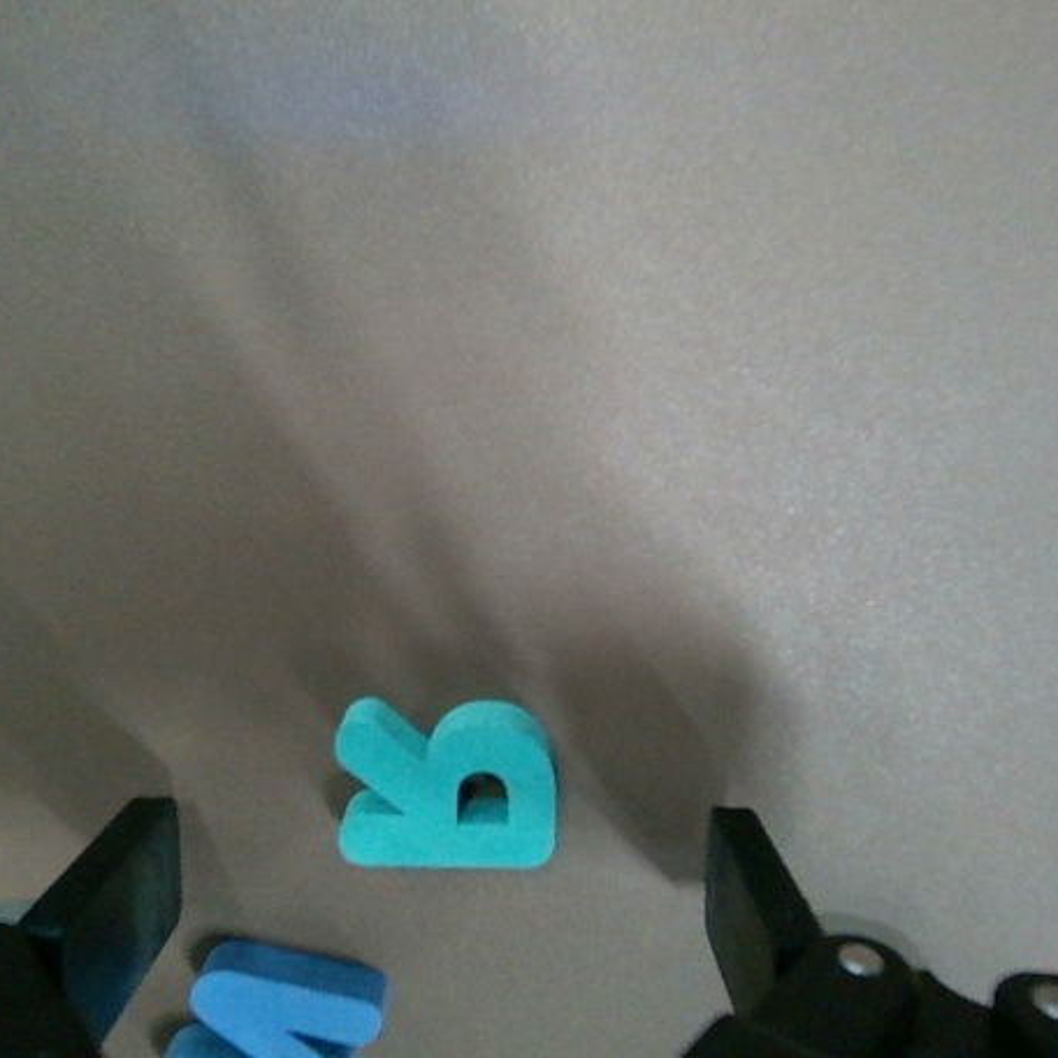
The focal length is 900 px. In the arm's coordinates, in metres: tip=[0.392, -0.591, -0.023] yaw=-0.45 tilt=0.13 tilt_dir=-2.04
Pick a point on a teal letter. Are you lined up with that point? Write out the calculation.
Teal letter: pixel (446, 785)
Spot straight below the gripper: (445, 850)
Gap right in the picture ≈ 0.003 m
Gap up in the picture ≈ 0.025 m
Picture right, in the arm's axes = (cos(yaw), sin(yaw)) = (cos(-0.45), sin(-0.45)) = (0.900, -0.435)
Picture up, in the arm's axes = (-sin(yaw), cos(yaw)) = (0.435, 0.900)
Move = gap right × picture right + gap up × picture up = 0.003 × (0.900, -0.435) + 0.025 × (0.435, 0.900) = (0.014, 0.021) m
New position = tip + move = (0.392, -0.591) + (0.014, 0.021) = (0.406, -0.570) m
Distance to move = √(0.014² + 0.021²) = 0.025 m
Lined up (within 0.02 m)? 0.025 ≥ 0.02, so no
